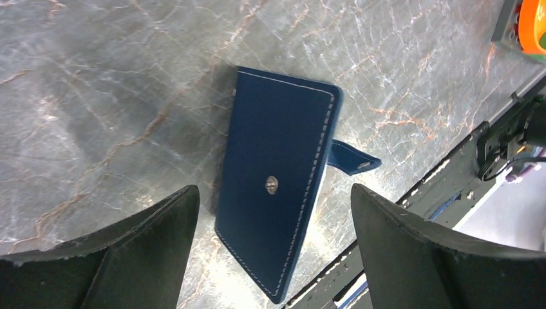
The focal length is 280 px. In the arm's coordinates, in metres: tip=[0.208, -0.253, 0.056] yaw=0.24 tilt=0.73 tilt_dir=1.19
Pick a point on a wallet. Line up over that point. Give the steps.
Wallet: pixel (281, 148)
Going straight down, the gripper lands at: (273, 190)
Error right in the image ~ 0.001 m
Error up in the image ~ 0.025 m
Image right, in the arm's axes = (cos(yaw), sin(yaw)) = (cos(0.24), sin(0.24)) = (0.971, 0.238)
Image up, in the arm's axes = (-sin(yaw), cos(yaw)) = (-0.238, 0.971)
Move = error right * image right + error up * image up = 0.001 * (0.971, 0.238) + 0.025 * (-0.238, 0.971) = (-0.005, 0.025) m
New position = tip + move = (0.208, -0.253) + (-0.005, 0.025) = (0.203, -0.228) m
Length of the move = sqrt((-0.005)**2 + 0.025**2) = 0.025 m
Lined up already (within 0.02 m)? 0.025 >= 0.02, so no
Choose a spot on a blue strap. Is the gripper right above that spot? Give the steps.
Blue strap: pixel (348, 159)
Going straight down, the gripper lands at: (273, 190)
Error right in the image ~ 0.065 m
Error up in the image ~ 0.003 m
Image right, in the arm's axes = (cos(yaw), sin(yaw)) = (cos(0.24), sin(0.24)) = (0.971, 0.238)
Image up, in the arm's axes = (-sin(yaw), cos(yaw)) = (-0.238, 0.971)
Move = error right * image right + error up * image up = 0.065 * (0.971, 0.238) + 0.003 * (-0.238, 0.971) = (0.062, 0.018) m
New position = tip + move = (0.208, -0.253) + (0.062, 0.018) = (0.270, -0.235) m
Length of the move = sqrt(0.062**2 + 0.018**2) = 0.065 m
Lined up (within 0.02 m)? 0.065 >= 0.02, so no
